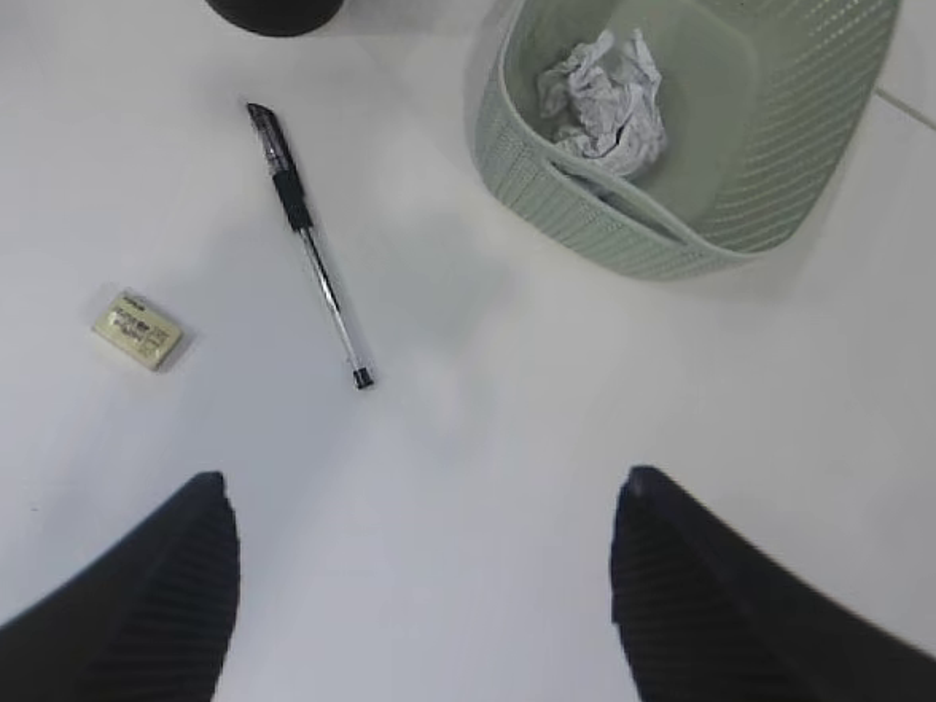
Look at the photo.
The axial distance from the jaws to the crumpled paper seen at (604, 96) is 296 mm.
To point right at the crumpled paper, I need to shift 95 mm right and 18 mm up.
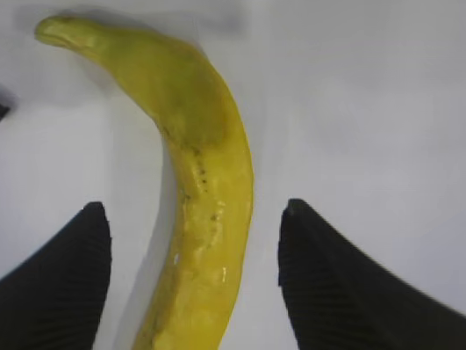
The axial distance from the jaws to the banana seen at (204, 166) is 46 mm.
